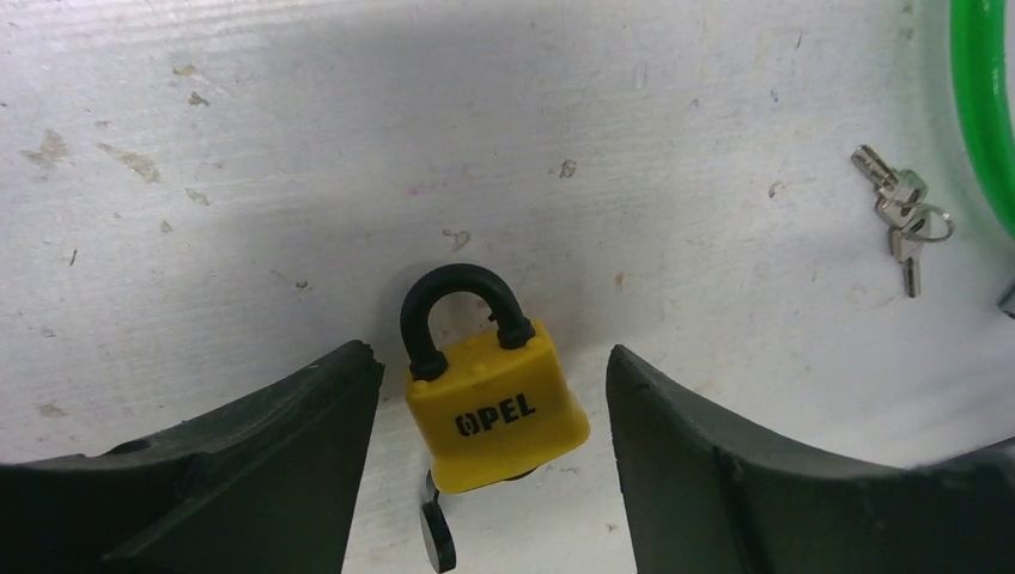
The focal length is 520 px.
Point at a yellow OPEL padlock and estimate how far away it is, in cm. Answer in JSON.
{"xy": [498, 415], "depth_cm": 14.6}
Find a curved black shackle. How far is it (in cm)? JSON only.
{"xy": [456, 278], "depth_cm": 14.5}
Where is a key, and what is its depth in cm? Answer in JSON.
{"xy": [907, 245], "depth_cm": 20.0}
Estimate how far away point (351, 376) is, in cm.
12.3
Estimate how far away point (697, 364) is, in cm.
19.8
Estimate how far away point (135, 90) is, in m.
0.113
